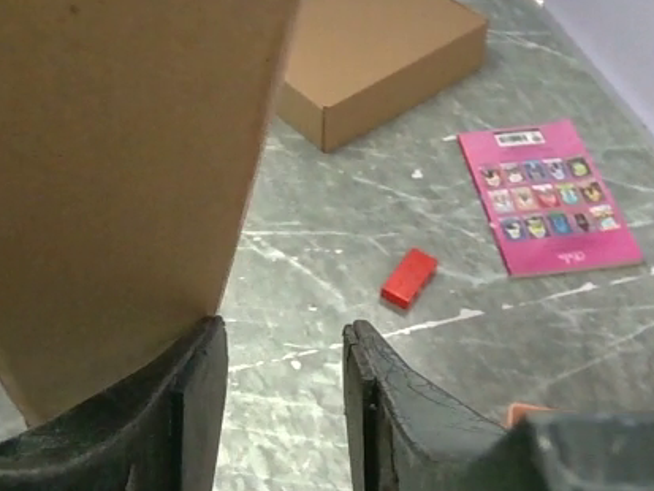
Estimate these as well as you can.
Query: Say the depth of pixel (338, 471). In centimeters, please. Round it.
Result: About 48 cm.
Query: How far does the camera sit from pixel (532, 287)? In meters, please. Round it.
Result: About 0.59 m.
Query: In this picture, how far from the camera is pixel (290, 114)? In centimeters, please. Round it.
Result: About 71 cm.
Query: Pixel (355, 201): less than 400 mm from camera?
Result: No.
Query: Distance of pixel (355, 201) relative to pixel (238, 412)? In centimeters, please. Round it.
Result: About 25 cm.
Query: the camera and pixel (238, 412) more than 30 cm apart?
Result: Yes.
